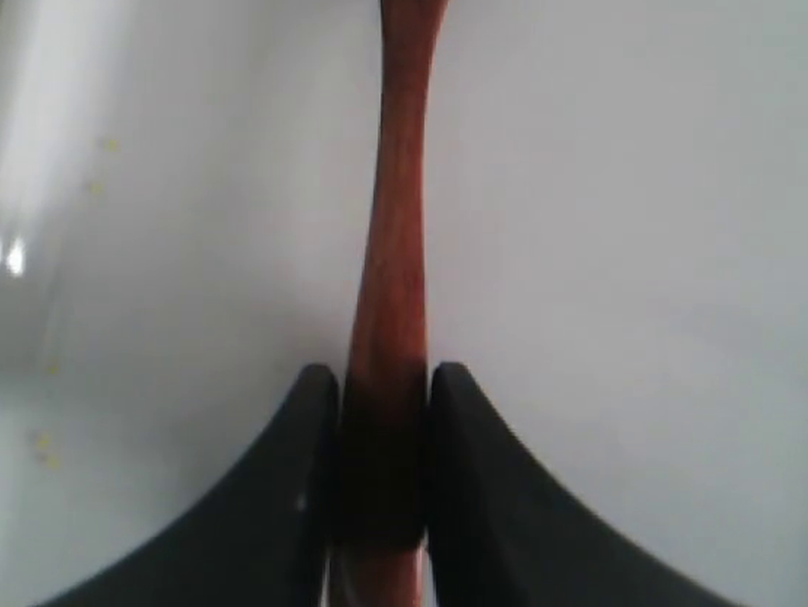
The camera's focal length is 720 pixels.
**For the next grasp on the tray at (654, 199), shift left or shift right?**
right

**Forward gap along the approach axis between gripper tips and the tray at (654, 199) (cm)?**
approx. 2.9 centimetres

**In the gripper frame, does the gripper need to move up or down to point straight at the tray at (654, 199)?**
up

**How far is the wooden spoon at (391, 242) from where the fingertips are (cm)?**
approx. 3.3 centimetres

